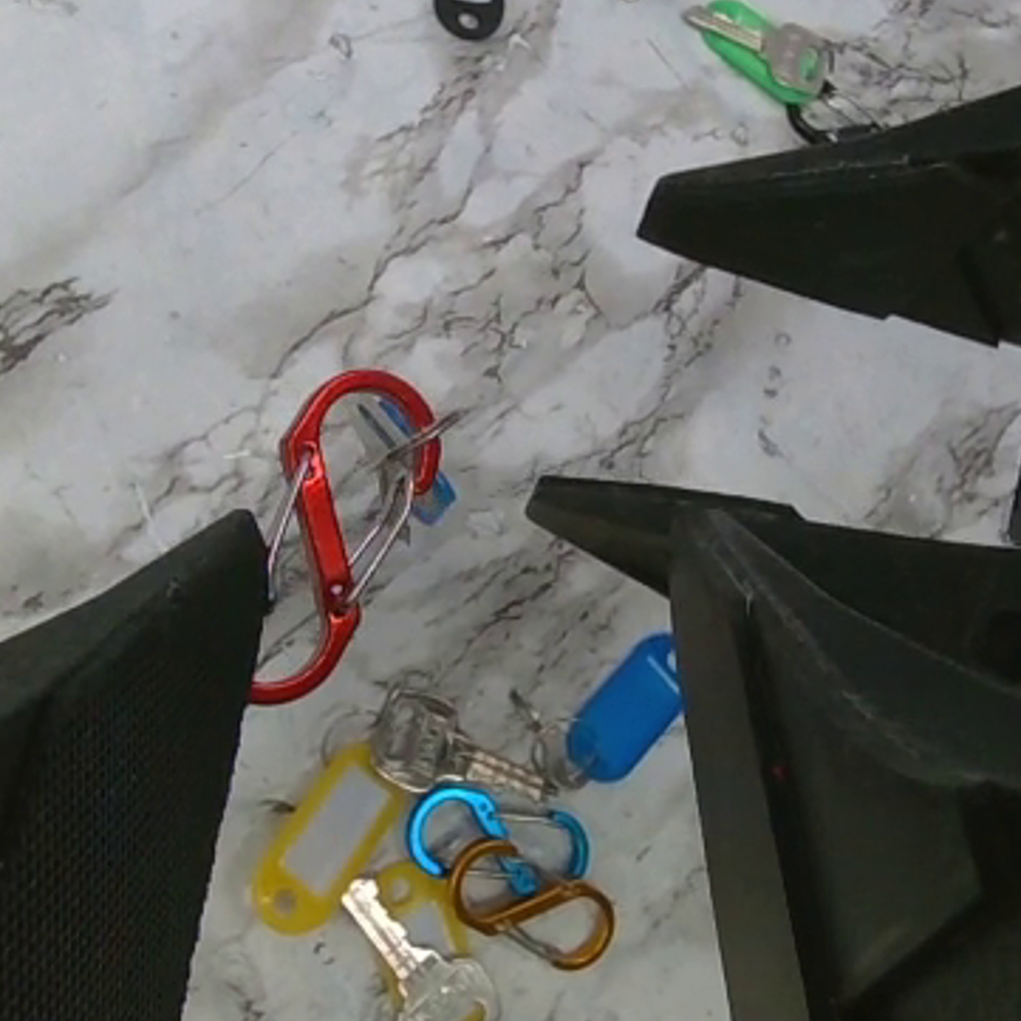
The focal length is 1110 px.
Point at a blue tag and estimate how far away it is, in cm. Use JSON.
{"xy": [620, 714], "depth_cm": 30.8}
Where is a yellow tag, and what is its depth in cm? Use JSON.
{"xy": [315, 835], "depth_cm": 26.7}
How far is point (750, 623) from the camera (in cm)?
10.3
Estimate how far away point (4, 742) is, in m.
0.07
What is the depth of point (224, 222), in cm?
30.0
